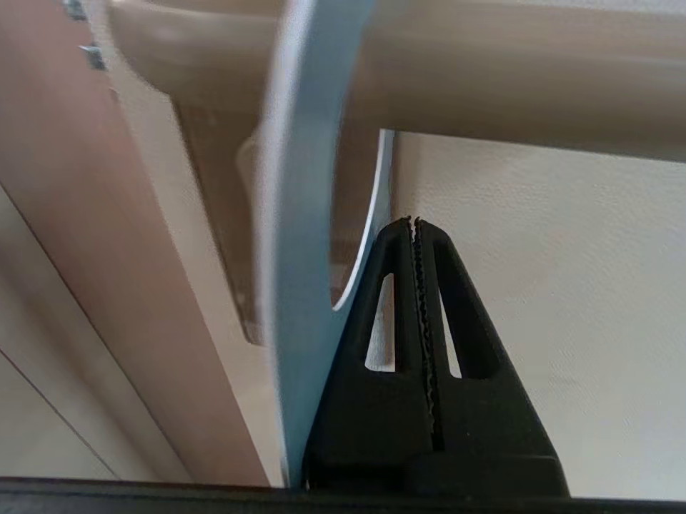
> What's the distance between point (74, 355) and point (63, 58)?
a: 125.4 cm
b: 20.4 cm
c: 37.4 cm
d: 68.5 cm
c
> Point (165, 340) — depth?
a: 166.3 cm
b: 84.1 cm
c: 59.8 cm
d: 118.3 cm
c
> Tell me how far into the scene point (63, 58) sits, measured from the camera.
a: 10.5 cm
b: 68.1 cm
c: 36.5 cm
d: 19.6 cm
c
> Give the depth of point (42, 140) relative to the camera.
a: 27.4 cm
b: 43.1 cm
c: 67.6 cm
b
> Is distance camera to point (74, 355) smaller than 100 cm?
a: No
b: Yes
b
